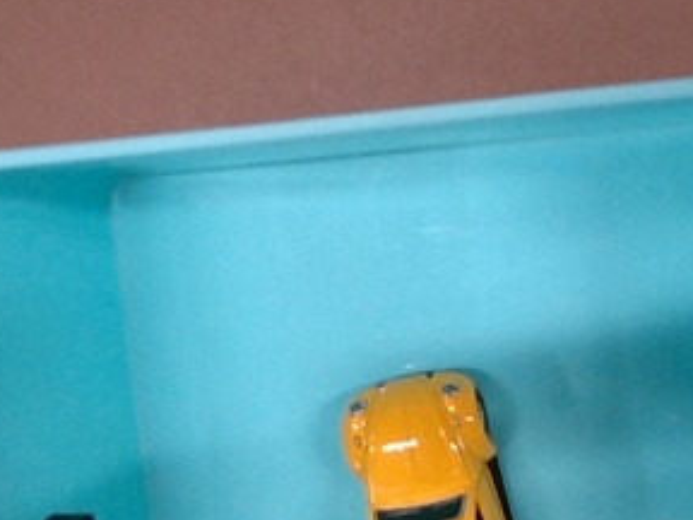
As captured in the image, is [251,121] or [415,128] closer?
[415,128]

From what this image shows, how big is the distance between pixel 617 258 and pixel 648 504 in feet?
0.28

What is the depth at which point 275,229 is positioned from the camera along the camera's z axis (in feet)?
1.08

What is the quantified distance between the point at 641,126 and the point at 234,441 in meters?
0.18

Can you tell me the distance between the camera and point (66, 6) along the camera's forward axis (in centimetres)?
33.5

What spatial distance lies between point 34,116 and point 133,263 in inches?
2.50

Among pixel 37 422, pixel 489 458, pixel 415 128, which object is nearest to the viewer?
pixel 415 128

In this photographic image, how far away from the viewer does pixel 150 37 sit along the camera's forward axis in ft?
1.08

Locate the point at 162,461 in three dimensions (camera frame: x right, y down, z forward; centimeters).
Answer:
(-6.6, 7.3, 34.9)

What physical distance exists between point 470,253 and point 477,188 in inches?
0.87

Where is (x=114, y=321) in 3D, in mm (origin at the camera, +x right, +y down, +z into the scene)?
(-81, 21, 339)

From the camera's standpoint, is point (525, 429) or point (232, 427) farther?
point (232, 427)

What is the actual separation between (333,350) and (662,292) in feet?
0.37

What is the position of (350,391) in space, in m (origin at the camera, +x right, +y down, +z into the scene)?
(0.002, 0.046, 0.330)

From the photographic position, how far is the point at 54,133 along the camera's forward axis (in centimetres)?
34.2

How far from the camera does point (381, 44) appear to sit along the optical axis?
1.020 feet

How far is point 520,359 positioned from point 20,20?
21.3 centimetres

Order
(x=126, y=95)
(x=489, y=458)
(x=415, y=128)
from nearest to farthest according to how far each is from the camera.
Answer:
(x=415, y=128) → (x=489, y=458) → (x=126, y=95)

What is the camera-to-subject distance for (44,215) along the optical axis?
30.3 cm

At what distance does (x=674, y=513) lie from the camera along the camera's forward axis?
309 mm

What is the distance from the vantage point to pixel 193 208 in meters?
0.33

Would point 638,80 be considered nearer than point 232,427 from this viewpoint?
Yes

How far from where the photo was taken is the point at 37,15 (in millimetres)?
338
